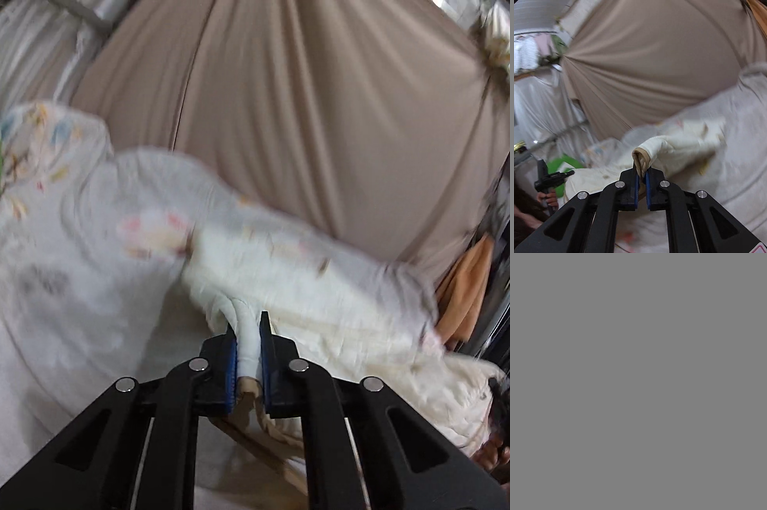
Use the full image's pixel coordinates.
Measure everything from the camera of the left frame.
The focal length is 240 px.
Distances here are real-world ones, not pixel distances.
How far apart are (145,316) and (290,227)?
578mm

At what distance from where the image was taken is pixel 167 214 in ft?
1.710

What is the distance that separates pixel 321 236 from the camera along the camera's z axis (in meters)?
0.858

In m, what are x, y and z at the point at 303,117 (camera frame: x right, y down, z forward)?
(0.138, -0.386, 0.591)

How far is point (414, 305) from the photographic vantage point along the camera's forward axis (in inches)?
31.46

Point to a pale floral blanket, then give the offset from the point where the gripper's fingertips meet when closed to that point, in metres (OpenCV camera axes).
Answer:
[66, 266], offset (-0.267, -0.019, 0.140)

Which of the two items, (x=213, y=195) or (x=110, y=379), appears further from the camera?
(x=213, y=195)

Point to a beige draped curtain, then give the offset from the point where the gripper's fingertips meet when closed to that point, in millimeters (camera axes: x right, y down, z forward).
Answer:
(328, 117), offset (212, -424, 461)

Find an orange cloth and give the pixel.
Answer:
(464,290)

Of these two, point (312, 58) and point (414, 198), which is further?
point (414, 198)

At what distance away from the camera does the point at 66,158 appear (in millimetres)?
426

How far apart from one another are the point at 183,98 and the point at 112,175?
0.298 meters

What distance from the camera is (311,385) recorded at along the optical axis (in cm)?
7.0

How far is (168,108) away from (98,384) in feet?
2.285

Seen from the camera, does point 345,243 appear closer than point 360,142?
No

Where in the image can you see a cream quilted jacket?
(328, 290)

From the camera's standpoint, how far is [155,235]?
18.05 inches

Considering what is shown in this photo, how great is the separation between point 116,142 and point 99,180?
244 millimetres

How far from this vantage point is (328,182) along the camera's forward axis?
0.720 m

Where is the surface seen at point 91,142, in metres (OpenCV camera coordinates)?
(-0.447, -0.312, 0.505)

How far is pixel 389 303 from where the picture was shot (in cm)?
74.1
